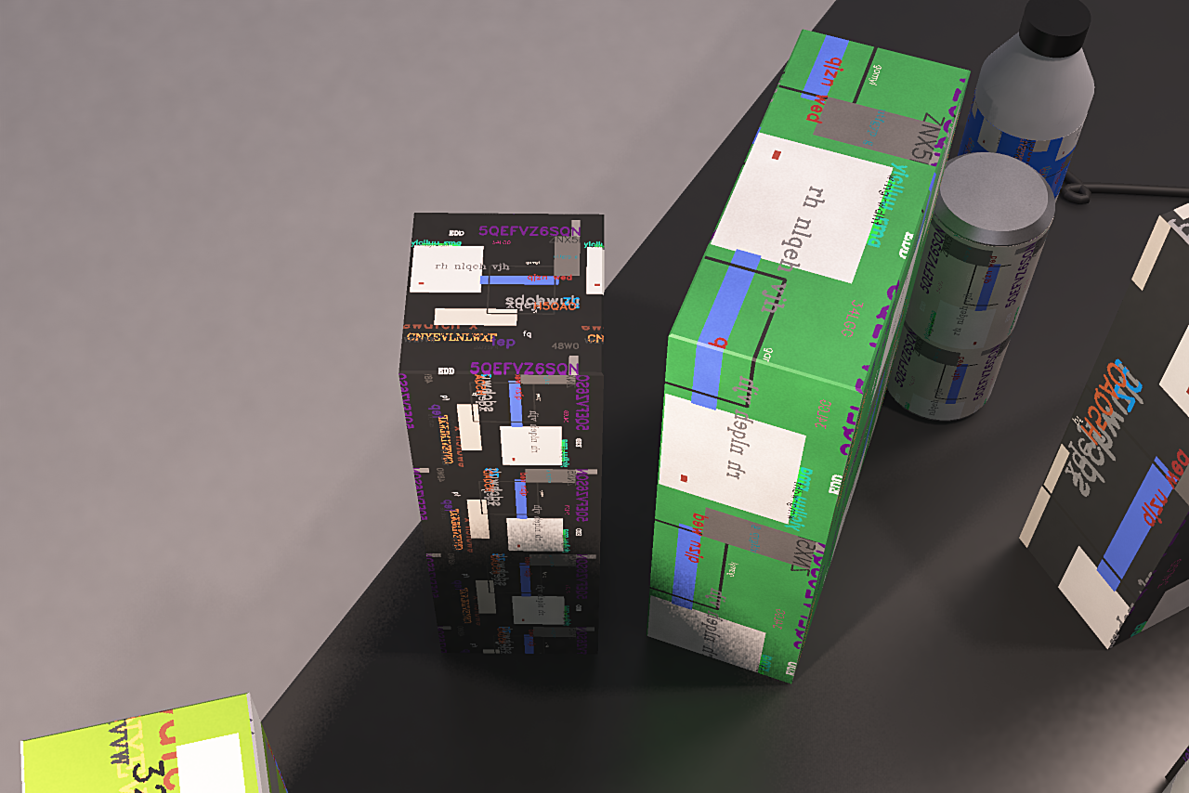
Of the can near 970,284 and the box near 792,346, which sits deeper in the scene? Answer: the can
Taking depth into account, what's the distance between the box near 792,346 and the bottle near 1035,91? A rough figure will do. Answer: 30 cm
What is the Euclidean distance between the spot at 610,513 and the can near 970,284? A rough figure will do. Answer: 19 cm
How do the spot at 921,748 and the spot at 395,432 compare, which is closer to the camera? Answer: the spot at 921,748
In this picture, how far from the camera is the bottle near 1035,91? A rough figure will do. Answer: 74 cm
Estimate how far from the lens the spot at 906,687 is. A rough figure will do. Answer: 68 cm
